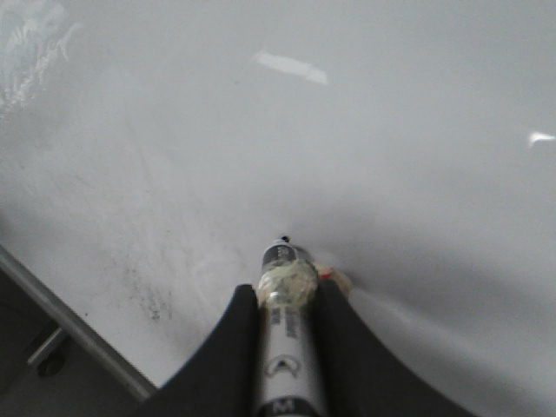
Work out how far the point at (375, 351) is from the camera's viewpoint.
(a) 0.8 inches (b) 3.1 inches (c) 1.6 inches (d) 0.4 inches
(b) 3.1 inches
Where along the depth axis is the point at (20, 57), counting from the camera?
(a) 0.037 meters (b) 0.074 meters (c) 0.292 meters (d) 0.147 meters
(c) 0.292 meters
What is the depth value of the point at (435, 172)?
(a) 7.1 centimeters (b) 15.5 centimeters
(b) 15.5 centimeters
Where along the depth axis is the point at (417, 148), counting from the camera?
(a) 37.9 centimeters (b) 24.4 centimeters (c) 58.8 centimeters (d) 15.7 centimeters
(d) 15.7 centimeters
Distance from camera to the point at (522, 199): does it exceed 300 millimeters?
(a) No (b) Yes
(a) No
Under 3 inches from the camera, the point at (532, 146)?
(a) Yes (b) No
(b) No
